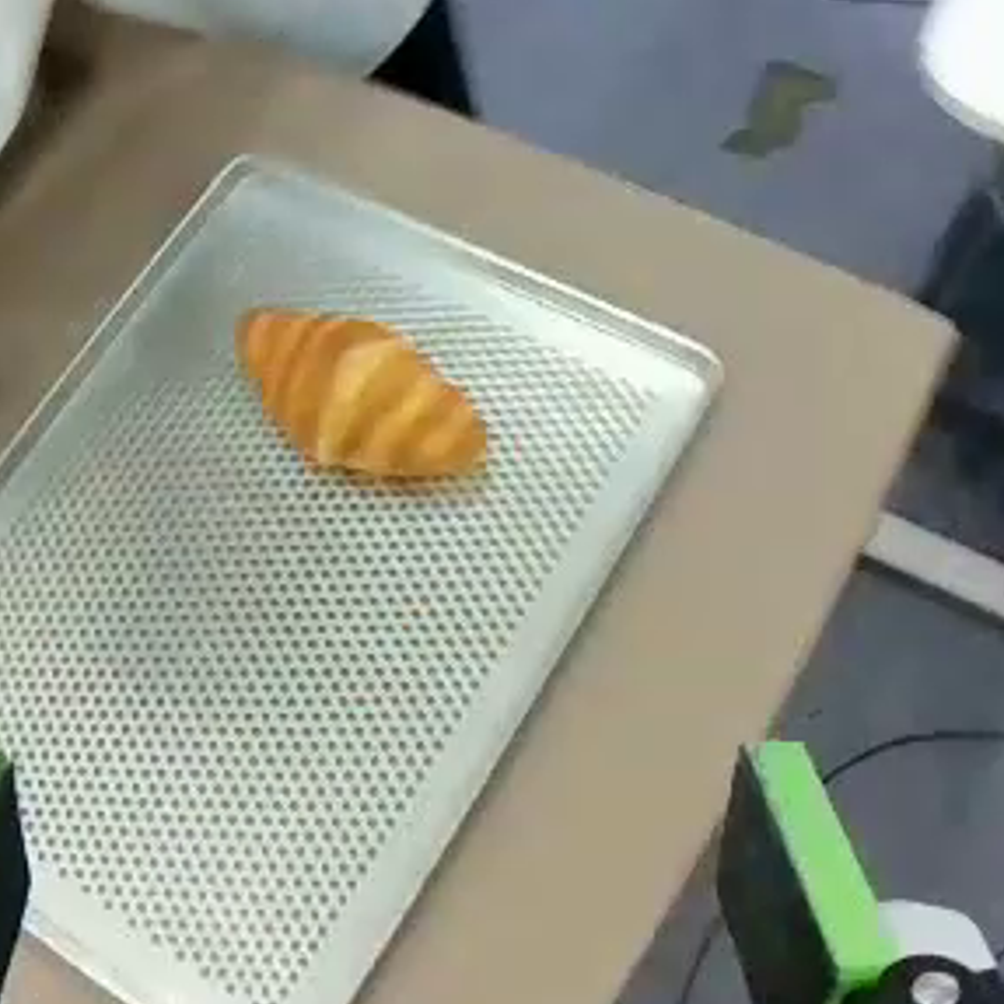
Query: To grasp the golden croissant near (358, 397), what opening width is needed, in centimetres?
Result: 7.4 centimetres
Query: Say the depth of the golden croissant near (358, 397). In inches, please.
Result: 23.5 inches
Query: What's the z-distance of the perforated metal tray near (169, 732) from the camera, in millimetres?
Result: 583 millimetres
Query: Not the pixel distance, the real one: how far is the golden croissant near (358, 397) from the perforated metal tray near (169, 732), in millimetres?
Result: 183 millimetres
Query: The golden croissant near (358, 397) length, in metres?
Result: 0.120 metres
